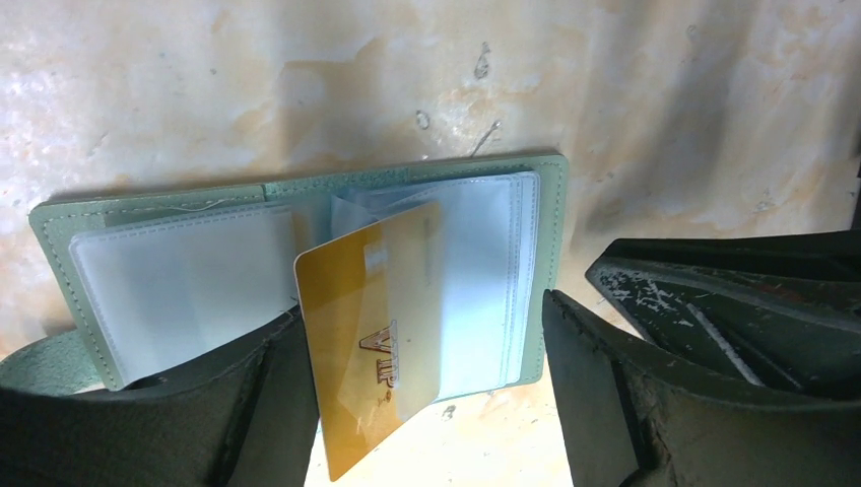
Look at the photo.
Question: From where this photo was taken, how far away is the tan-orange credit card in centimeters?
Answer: 12.8 centimeters

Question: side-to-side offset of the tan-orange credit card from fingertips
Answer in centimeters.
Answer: left by 2.0 centimeters

